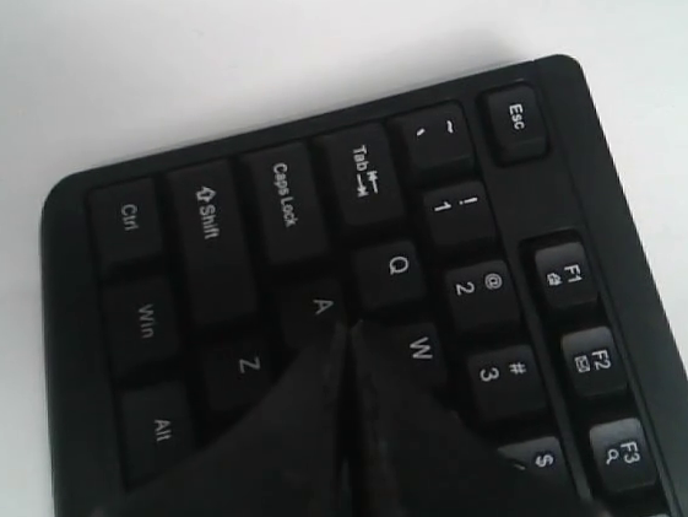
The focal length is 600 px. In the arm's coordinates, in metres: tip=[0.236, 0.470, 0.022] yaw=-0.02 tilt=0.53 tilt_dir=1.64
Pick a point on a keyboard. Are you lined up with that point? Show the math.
Keyboard: at (454, 213)
Spot straight below the gripper: (349, 384)
Gap right in the picture ≈ 0.024 m
Gap up in the picture ≈ 0.039 m
Picture right, in the arm's axes = (cos(yaw), sin(yaw)) = (cos(-0.02), sin(-0.02)) = (1.000, -0.020)
Picture up, in the arm's axes = (-sin(yaw), cos(yaw)) = (0.020, 1.000)
Move = gap right × picture right + gap up × picture up = 0.024 × (1.000, -0.020) + 0.039 × (0.020, 1.000) = (0.025, 0.039) m
Goal = tip + move = (0.236, 0.470) + (0.025, 0.039) = (0.261, 0.509) m
Distance to move = √(0.025² + 0.039²) = 0.046 m
Lined up (within 0.02 m)? 0.046 ≥ 0.02, so no
